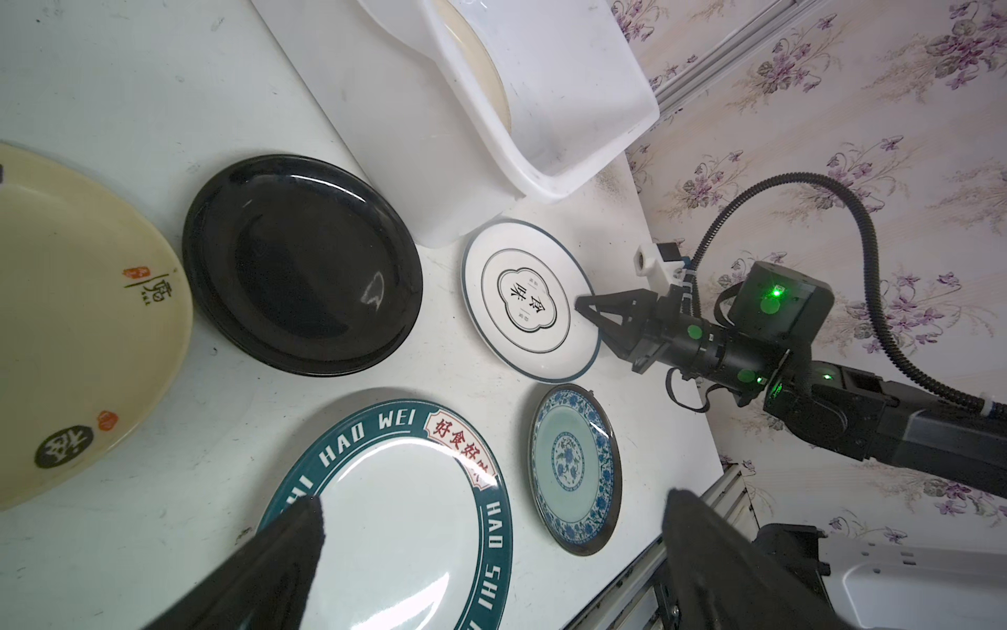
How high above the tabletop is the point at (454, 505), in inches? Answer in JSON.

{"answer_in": 0.0}

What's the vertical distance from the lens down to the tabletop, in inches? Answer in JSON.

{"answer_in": 10.0}

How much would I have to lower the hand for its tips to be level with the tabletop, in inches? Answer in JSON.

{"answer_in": 6.8}

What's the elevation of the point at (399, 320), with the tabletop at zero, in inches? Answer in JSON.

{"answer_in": 0.6}

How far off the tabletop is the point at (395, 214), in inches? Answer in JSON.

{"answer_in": 0.7}

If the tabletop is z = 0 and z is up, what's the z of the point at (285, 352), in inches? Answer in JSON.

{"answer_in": 0.8}

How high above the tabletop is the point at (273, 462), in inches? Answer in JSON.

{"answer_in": 0.0}

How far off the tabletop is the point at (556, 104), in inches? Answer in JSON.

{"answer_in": 1.2}

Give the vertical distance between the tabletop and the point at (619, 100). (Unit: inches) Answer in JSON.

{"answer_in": 4.3}

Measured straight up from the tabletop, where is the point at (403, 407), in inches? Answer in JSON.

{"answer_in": 0.7}

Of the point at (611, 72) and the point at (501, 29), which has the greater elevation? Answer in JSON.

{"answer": "point at (611, 72)"}

